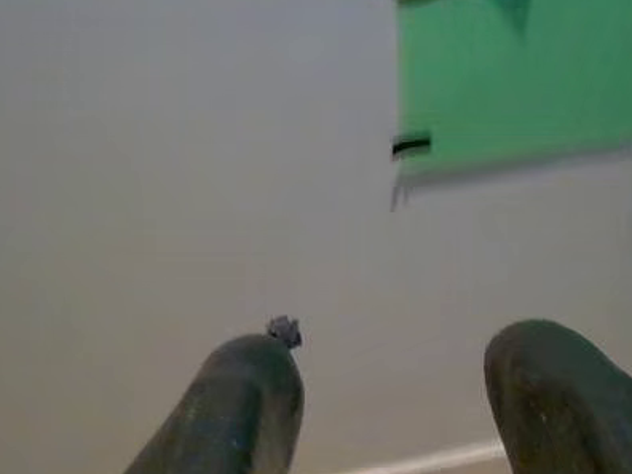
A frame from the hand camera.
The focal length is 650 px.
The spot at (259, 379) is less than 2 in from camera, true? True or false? False
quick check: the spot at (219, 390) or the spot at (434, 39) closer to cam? The spot at (219, 390)
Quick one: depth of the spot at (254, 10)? 22.2 in
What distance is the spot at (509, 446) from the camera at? 3.4 in
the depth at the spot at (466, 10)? 22.9 in
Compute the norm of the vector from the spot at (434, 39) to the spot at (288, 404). 21.7 in
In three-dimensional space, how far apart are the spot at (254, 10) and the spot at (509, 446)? 20.9 in
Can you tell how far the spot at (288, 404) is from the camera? 3.4 in
